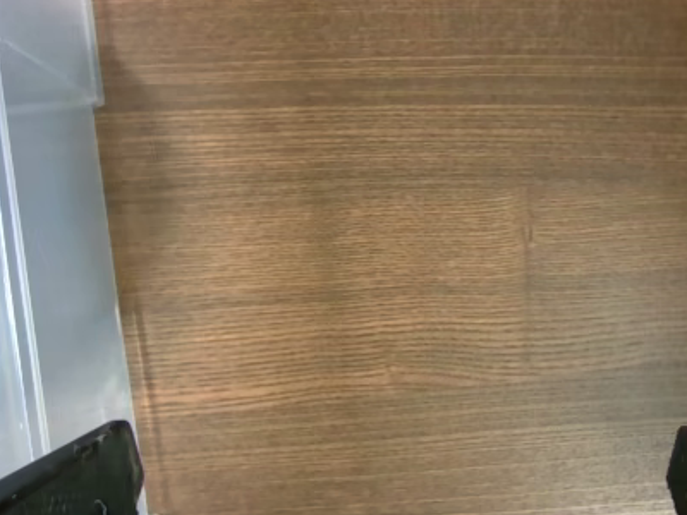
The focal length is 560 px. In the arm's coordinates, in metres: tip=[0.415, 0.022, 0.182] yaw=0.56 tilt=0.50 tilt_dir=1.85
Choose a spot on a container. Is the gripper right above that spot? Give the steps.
Container: pixel (2, 0)
Going straight down, the gripper lands at: (365, 333)
Error right in the picture: about -0.114 m
Error up in the picture: about 0.112 m
Picture right, in the arm's axes = (cos(yaw), sin(yaw)) = (cos(0.56), sin(0.56)) = (0.847, 0.531)
Picture up, in the arm's axes = (-sin(yaw), cos(yaw)) = (-0.531, 0.847)
Move = error right * picture right + error up * picture up = -0.114 * (0.847, 0.531) + 0.112 * (-0.531, 0.847) = (-0.156, 0.034) m
Target = tip + move = (0.415, 0.022) + (-0.156, 0.034) = (0.259, 0.056) m
Length of the move = sqrt((-0.156)^2 + 0.034^2) = 0.160 m
Lined up (within 0.02 m)? 0.160 >= 0.02, so no
